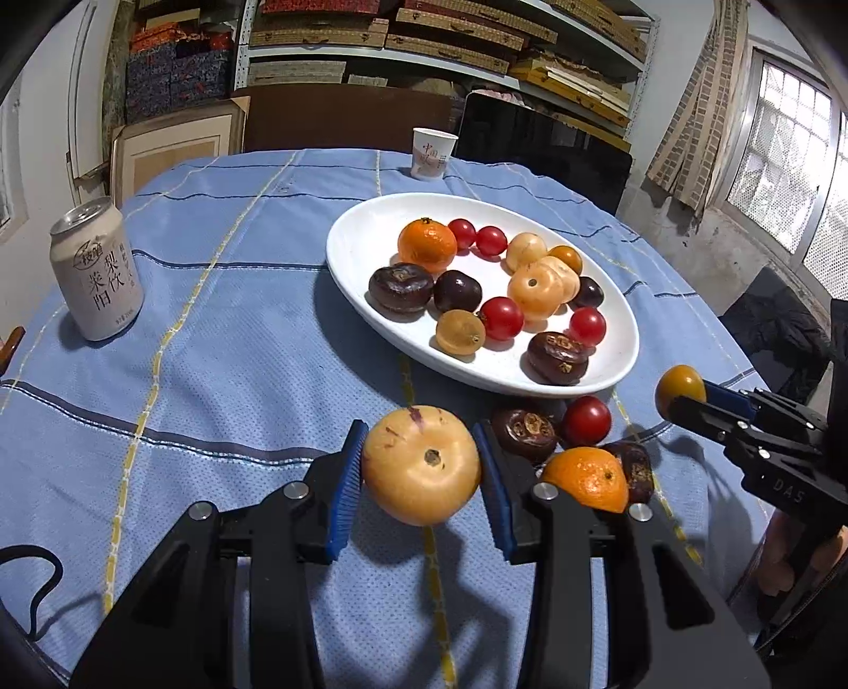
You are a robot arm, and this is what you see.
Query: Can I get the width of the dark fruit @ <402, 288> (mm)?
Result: 41 mm
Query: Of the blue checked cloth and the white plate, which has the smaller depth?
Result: the blue checked cloth
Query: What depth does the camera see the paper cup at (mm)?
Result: 429 mm
